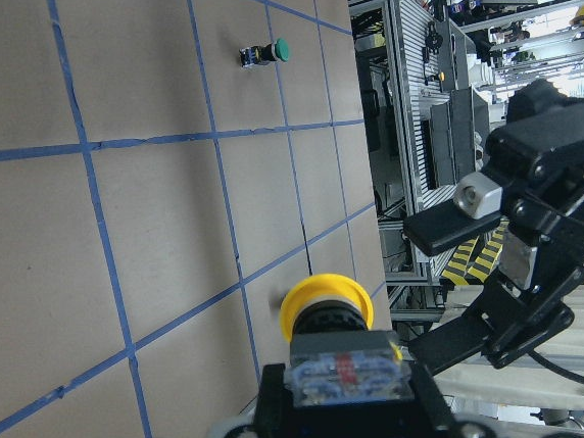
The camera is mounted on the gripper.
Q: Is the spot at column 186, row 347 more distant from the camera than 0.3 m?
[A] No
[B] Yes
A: [B]
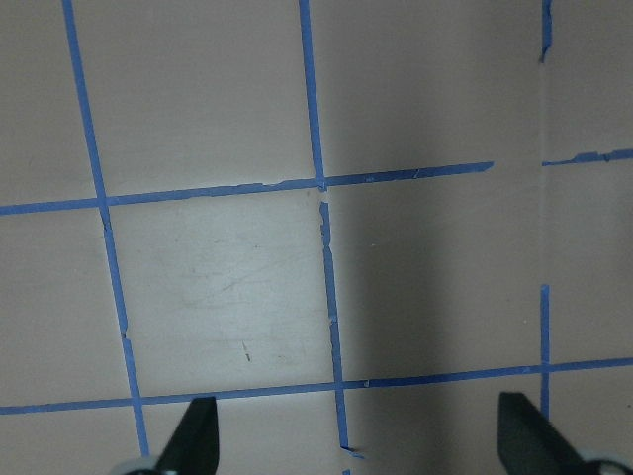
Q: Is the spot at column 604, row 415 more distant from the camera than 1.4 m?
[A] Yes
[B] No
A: [B]
